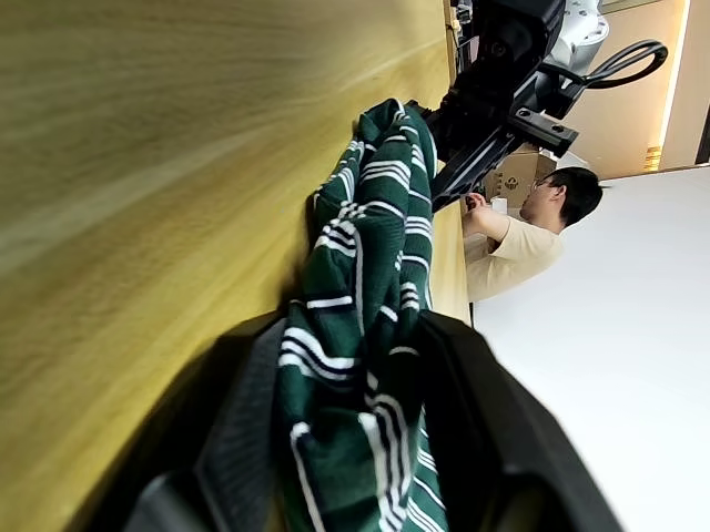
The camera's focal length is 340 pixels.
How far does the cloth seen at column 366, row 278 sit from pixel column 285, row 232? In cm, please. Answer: 3.2 cm
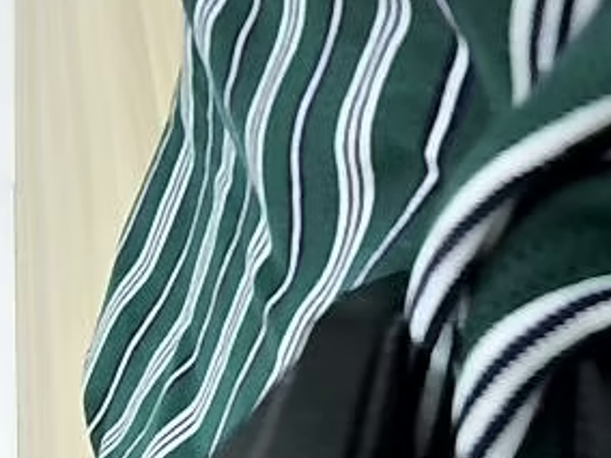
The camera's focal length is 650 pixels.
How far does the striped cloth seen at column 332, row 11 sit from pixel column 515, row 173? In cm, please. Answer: 7.9 cm
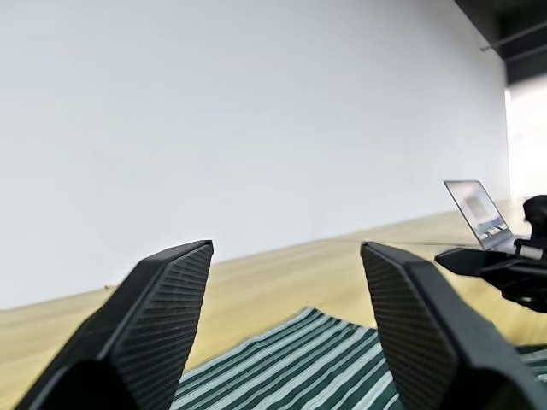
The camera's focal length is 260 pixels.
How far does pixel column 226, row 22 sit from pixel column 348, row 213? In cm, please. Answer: 75.2 cm
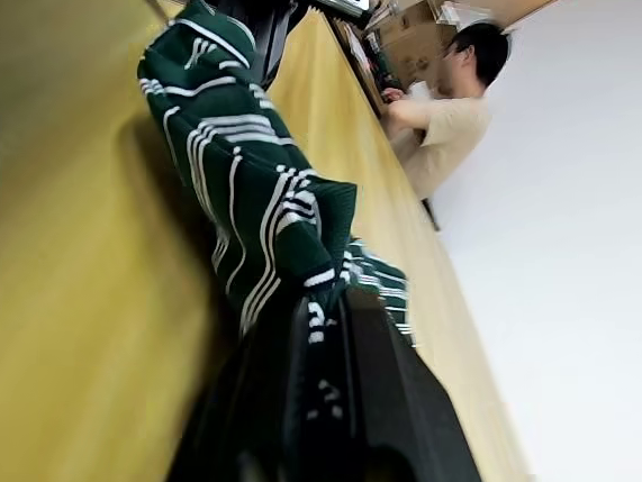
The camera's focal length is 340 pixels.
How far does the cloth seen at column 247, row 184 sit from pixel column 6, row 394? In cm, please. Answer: 8.2 cm
